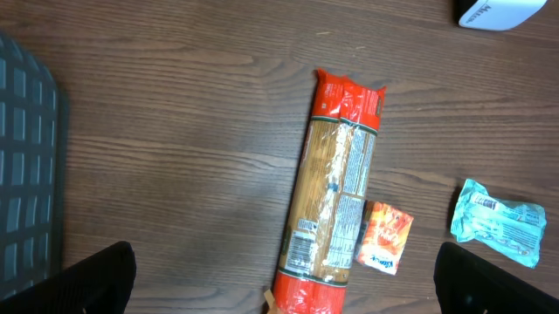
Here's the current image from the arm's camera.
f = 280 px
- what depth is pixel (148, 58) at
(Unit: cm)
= 34.3
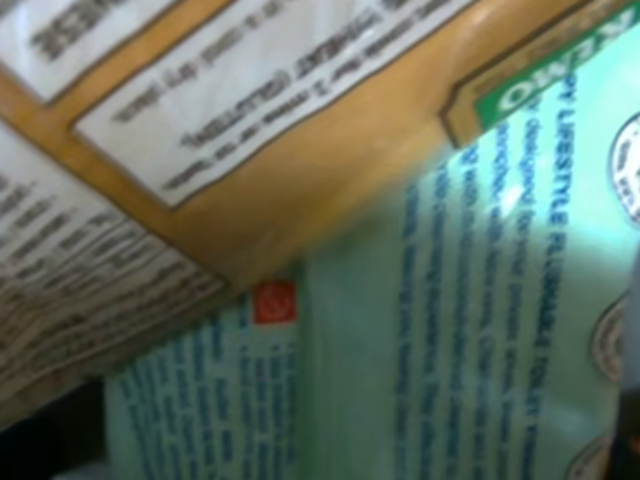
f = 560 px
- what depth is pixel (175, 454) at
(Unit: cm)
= 7.0
